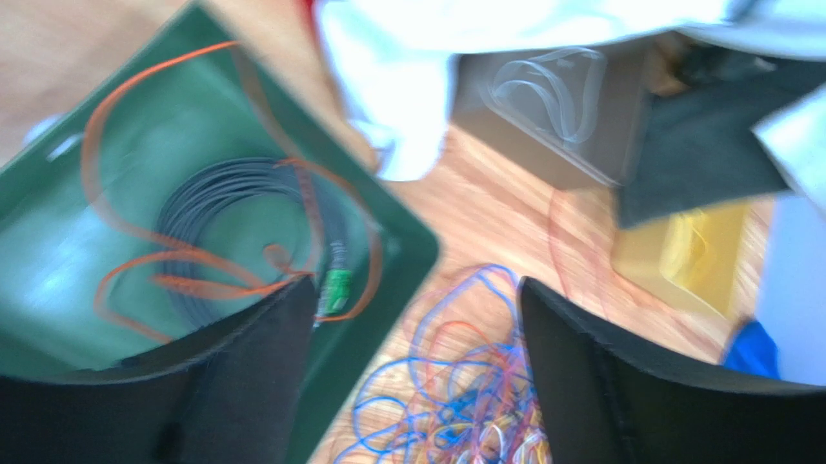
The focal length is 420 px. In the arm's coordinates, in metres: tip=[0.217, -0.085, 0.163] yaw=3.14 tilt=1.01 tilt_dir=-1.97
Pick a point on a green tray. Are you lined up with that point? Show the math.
Green tray: at (182, 126)
Where the gripper would land if lowered straight down: (293, 266)
Error right in the image: about -0.069 m
Error up in the image: about 0.086 m
Image right, in the arm's axes = (cos(yaw), sin(yaw)) = (cos(3.14), sin(3.14)) = (-1.000, 0.002)
Image up, in the arm's axes = (-sin(yaw), cos(yaw)) = (-0.002, -1.000)
Move = error right * image right + error up * image up = -0.069 * (-1.000, 0.002) + 0.086 * (-0.002, -1.000) = (0.069, -0.086) m
Target = tip + move = (0.217, -0.085) + (0.069, -0.086) = (0.286, -0.171) m
Length of the move = sqrt(0.069^2 + (-0.086)^2) = 0.110 m
Lined up (within 0.02 m)? 0.110 >= 0.02, so no
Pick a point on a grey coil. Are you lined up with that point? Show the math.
Grey coil: at (239, 179)
Where the gripper would land if lowered straight down: (293, 266)
Error right in the image: about -0.036 m
Error up in the image: about 0.057 m
Image right, in the arm's axes = (cos(yaw), sin(yaw)) = (cos(3.14), sin(3.14)) = (-1.000, 0.002)
Image up, in the arm's axes = (-sin(yaw), cos(yaw)) = (-0.002, -1.000)
Move = error right * image right + error up * image up = -0.036 * (-1.000, 0.002) + 0.057 * (-0.002, -1.000) = (0.036, -0.057) m
Target = tip + move = (0.217, -0.085) + (0.036, -0.057) = (0.253, -0.142) m
Length of the move = sqrt(0.036^2 + (-0.057)^2) = 0.067 m
Lined up (within 0.02 m)? 0.067 >= 0.02, so no
